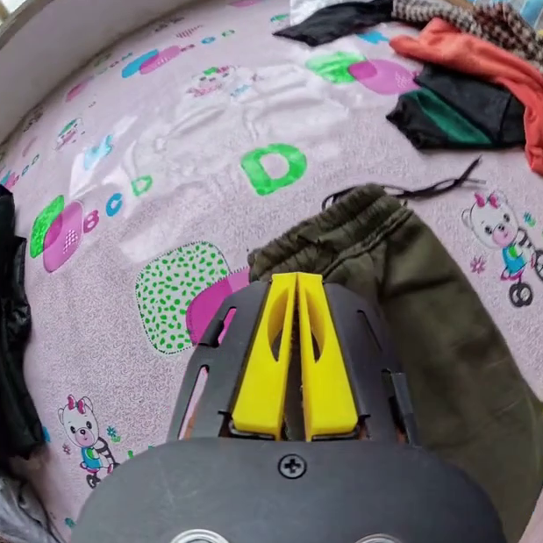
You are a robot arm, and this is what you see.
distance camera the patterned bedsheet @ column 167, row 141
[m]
0.40 metres.
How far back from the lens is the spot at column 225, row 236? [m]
0.32 metres.
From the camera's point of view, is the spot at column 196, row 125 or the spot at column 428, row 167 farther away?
The spot at column 196, row 125.
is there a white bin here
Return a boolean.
False
